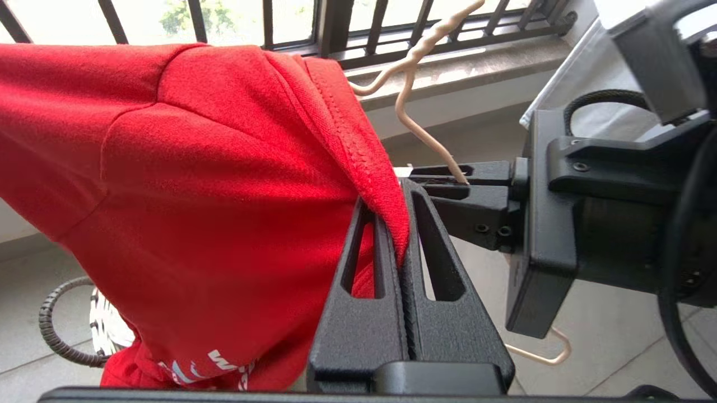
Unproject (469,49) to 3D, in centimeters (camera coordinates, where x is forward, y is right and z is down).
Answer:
(107.6, 32.8, -47.1)

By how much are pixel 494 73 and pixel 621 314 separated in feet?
2.648

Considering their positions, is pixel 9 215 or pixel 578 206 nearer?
pixel 578 206

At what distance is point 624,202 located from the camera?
132 mm

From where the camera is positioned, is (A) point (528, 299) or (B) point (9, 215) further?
(B) point (9, 215)

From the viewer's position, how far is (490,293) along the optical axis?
3.320ft

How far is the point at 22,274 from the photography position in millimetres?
808

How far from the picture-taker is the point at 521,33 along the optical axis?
1.134 m

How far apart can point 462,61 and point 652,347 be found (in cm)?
98.9

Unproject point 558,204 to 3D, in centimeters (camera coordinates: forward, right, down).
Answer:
(13.5, 7.4, -0.1)

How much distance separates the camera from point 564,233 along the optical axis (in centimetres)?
12.7

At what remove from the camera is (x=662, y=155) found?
131 mm

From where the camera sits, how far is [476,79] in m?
1.048

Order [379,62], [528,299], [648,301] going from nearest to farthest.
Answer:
[528,299], [379,62], [648,301]

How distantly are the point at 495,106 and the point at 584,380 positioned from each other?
0.873 m

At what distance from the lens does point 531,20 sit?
1.181 meters

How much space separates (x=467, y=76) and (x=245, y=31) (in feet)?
1.980
